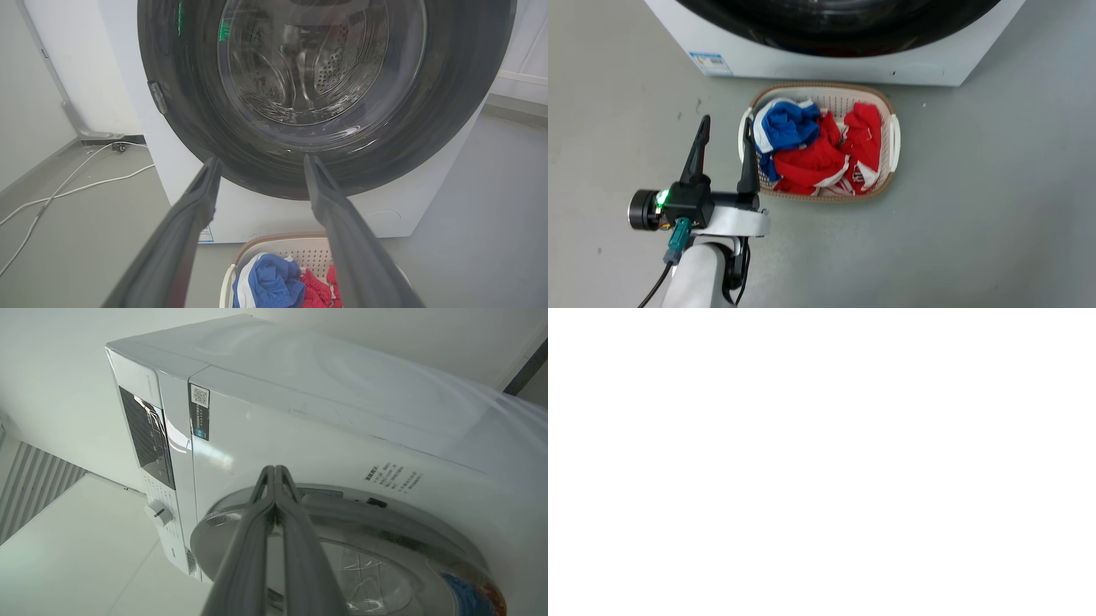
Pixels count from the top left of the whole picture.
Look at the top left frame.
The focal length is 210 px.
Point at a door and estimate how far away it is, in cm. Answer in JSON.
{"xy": [188, 115], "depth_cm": 32.2}
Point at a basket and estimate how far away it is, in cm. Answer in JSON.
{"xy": [300, 245], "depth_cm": 45.2}
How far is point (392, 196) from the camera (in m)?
0.469
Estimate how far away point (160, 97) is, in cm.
30.0
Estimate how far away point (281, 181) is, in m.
0.387
